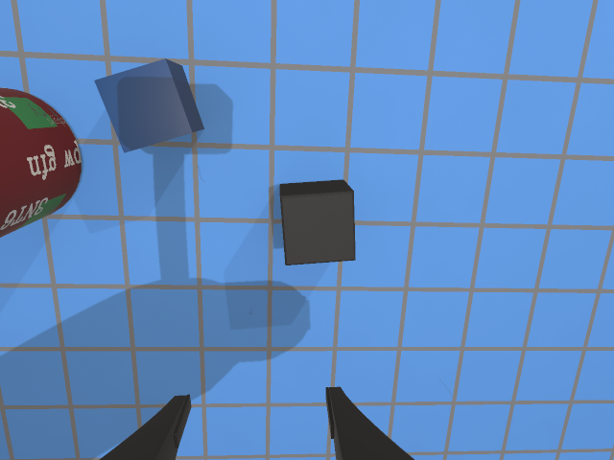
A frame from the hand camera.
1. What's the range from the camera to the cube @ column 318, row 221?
0.201 m
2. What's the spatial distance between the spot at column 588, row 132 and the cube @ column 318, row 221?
0.162 m
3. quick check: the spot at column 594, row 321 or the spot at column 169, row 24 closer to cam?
The spot at column 169, row 24
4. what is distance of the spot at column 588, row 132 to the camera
0.232 m
